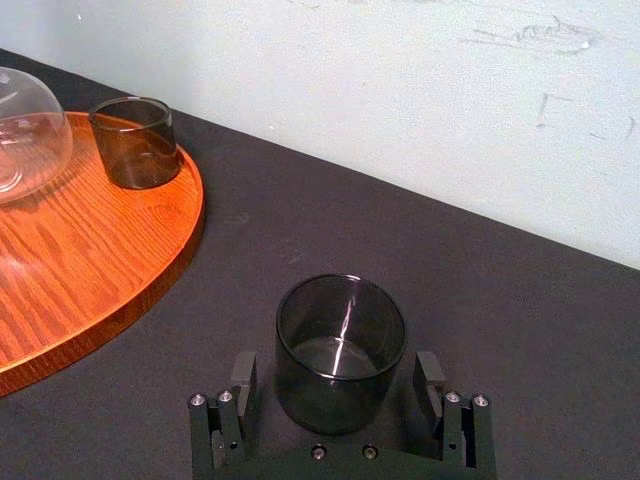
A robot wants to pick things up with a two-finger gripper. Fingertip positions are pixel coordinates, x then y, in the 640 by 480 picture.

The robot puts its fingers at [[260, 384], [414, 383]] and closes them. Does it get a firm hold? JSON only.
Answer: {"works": true}

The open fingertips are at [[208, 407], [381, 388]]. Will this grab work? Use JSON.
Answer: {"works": false, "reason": "finger_hits_object"}

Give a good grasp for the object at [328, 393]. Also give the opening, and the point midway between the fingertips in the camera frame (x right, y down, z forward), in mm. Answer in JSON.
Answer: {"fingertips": [[258, 338], [416, 371]], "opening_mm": 87, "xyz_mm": [8, 59, 213]}

